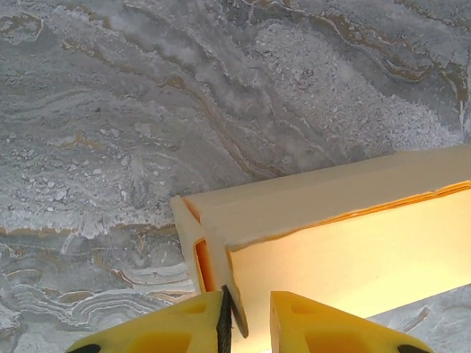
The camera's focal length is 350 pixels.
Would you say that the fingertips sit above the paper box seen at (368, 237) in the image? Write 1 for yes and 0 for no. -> 0
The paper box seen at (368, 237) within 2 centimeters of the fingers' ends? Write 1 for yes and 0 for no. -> 0
